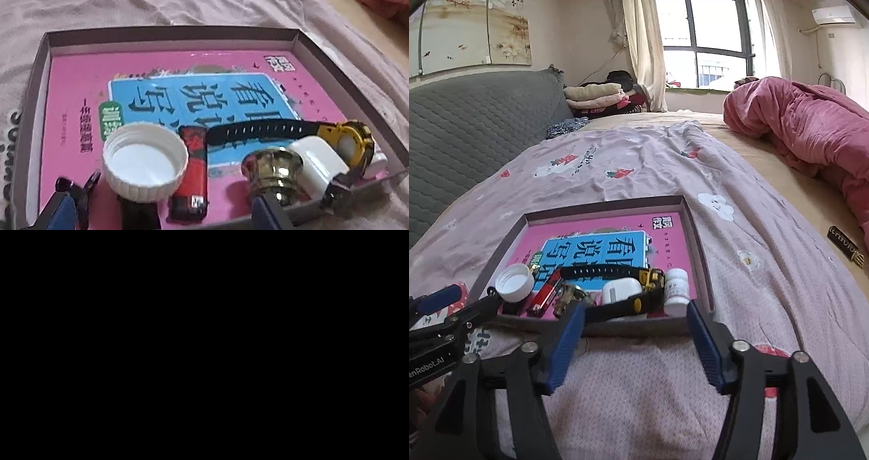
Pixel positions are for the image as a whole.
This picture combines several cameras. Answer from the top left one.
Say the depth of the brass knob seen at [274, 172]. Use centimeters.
Approx. 18.6 centimeters.
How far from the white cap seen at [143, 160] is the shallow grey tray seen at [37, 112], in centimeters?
Approx. 10.9 centimeters.
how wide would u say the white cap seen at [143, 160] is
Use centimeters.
Approx. 5.0 centimeters.
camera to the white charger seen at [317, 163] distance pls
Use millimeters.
Approx. 213 millimeters.
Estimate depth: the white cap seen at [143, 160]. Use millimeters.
Approx. 186 millimeters.
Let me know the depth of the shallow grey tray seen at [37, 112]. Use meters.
Approx. 0.240 meters.
